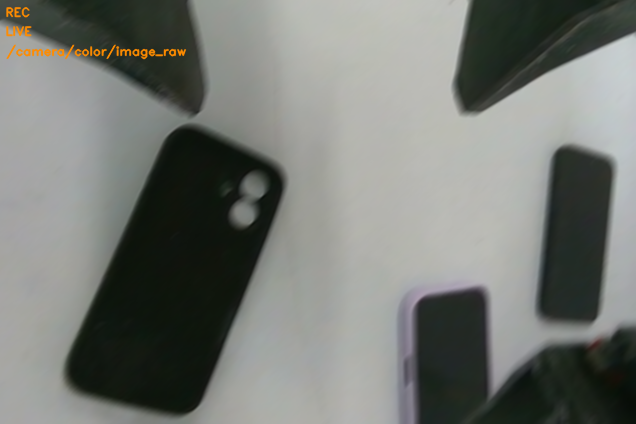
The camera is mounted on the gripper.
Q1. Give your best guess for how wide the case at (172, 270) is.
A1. 7.7 cm

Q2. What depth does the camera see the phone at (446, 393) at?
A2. 38.3 cm

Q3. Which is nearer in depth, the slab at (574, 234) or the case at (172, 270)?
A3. the case

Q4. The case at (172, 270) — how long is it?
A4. 15.2 cm

